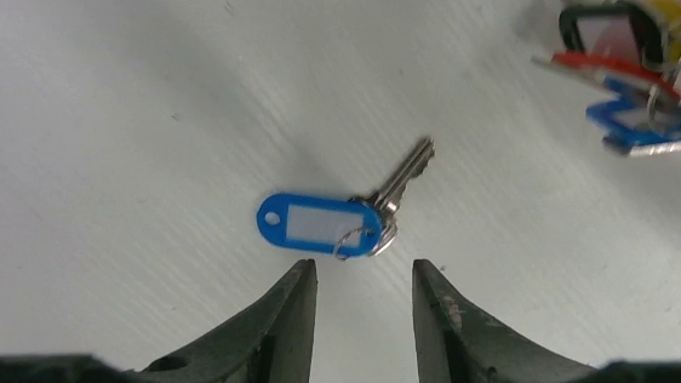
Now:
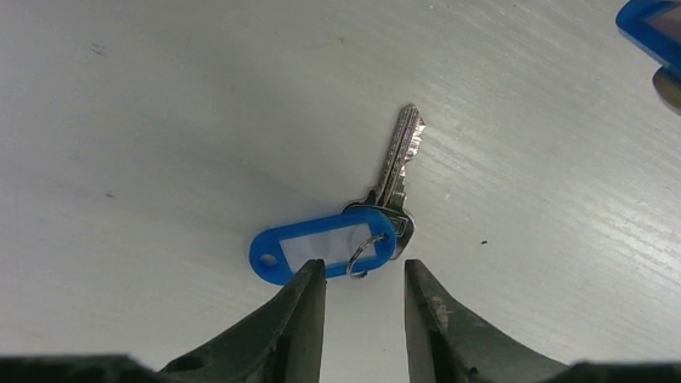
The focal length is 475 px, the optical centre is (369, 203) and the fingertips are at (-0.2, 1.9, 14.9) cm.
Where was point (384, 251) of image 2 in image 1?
[366, 244]
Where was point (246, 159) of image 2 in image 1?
[293, 130]
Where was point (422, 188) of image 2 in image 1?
[413, 204]
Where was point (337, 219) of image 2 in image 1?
[341, 205]
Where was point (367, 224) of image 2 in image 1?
[362, 217]
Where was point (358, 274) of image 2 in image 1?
[341, 257]
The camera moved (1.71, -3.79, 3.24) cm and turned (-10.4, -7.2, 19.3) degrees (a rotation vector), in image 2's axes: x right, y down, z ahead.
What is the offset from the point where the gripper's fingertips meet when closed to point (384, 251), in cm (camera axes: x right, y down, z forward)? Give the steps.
In image 1: (366, 244)
Lens distortion: small
With the camera's turn undone = (366, 244) rotated by (10.4, 7.2, -19.3) degrees = (424, 148)
Parallax in y = 148 − 251 = -103 px
Pixels from centre = 148 − 203 = -55 px
Depth = (focal length × move down − pixels from centre × move ahead) / parallax = (475 × (-3.79) − (-55) × 3.24) / (-103) = (-1800.25 − (-178.2)) / (-103) = -1622.05 / (-103) = 15.7 cm
Right of the camera = (x − centre x) × depth / focal length = (384 − 369) × 15.7 / 475 = 0.5 cm
Down from the camera = (y − centre y) × depth / focal length = (251 − 203) × 15.7 / 475 = 1.6 cm
From the fingertips = (right, down, depth) − fingertips = (0.5, 1.6, 15.7) − (-0.2, 1.9, 14.9) = (0.7, -0.3, 0.8) cm
Would the fingertips close on that exact spot? maybe
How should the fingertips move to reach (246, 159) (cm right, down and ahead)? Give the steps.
In image 1: (293, 130)
Lens distortion: small
With the camera's turn undone = (293, 130) rotated by (10.4, 7.2, -19.3) degrees = (316, 62)
Parallax in y = 62 − 159 = -97 px
Pixels from centre = 62 − 203 = -141 px
Depth = (focal length × move down − pixels from centre × move ahead) / parallax = (475 × (-3.79) − (-141) × 3.24) / (-97) = (-1800.25 − (-456.84)) / (-97) = -1343.41 / (-97) = 13.8 cm
Right of the camera = (x − centre x) × depth / focal length = (246 − 369) × 13.8 / 475 = -3.6 cm
Down from the camera = (y − centre y) × depth / focal length = (159 − 203) × 13.8 / 475 = -1.3 cm
From the fingertips = (right, down, depth) − fingertips = (-3.6, -1.3, 13.8) − (-0.2, 1.9, 14.9) = (-3.4, -3.2, -1.1) cm
Would the fingertips close on that exact spot? no
